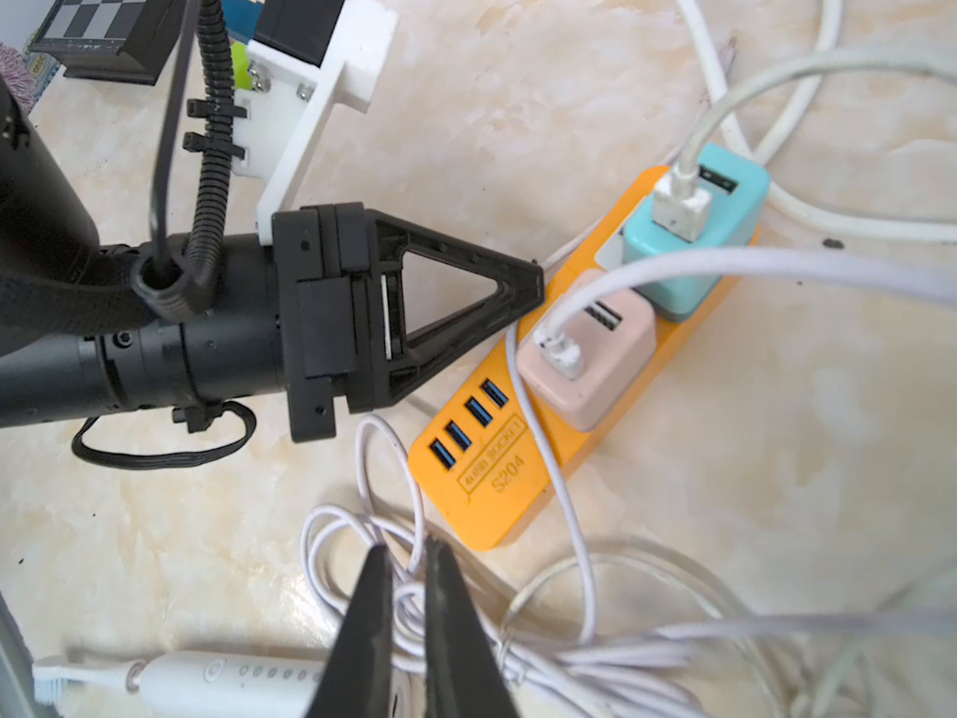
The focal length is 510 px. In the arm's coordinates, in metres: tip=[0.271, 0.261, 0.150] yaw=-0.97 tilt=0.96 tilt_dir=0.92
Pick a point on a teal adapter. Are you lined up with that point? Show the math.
Teal adapter: pixel (738, 181)
Spot straight below the gripper: (547, 559)
Gap right in the image ≈ 0.082 m
Gap up in the image ≈ 0.098 m
Image right, in the arm's axes = (cos(yaw), sin(yaw)) = (cos(-0.97), sin(-0.97)) = (0.565, -0.825)
Image up, in the arm's axes = (-sin(yaw), cos(yaw)) = (0.825, 0.565)
Move = gap right × image right + gap up × image up = 0.082 × (0.565, -0.825) + 0.098 × (0.825, 0.565) = (0.127, -0.012) m
Goal = tip + move = (0.271, 0.261) + (0.127, -0.012) = (0.398, 0.249) m
Length of the move = √(0.127² + (-0.012)²) = 0.128 m
Lined up (within 0.02 m)? 0.128 ≥ 0.02, so no
